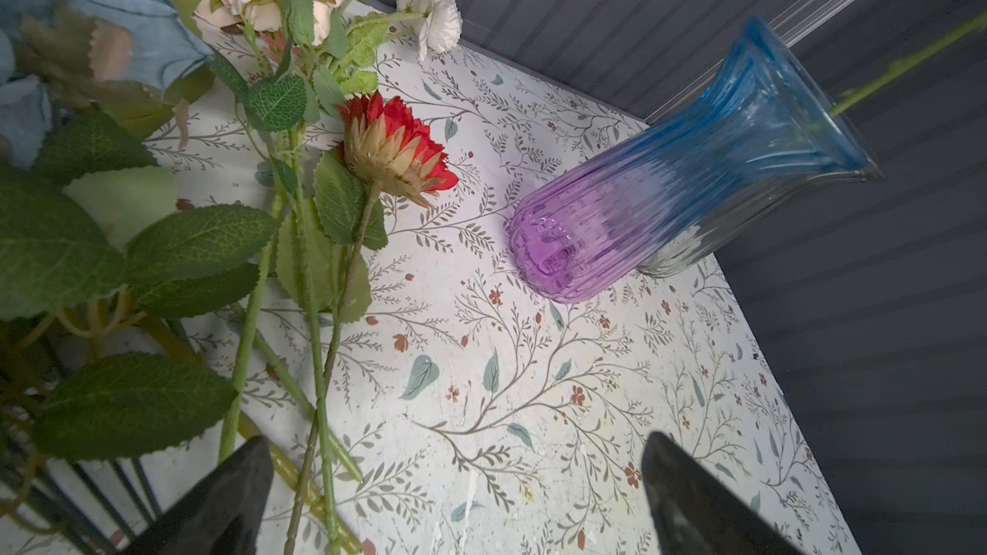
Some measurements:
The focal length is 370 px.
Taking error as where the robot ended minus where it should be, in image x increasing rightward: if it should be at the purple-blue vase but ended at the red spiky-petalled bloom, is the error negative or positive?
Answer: Negative
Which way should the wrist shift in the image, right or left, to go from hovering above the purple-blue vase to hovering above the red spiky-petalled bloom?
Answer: Left
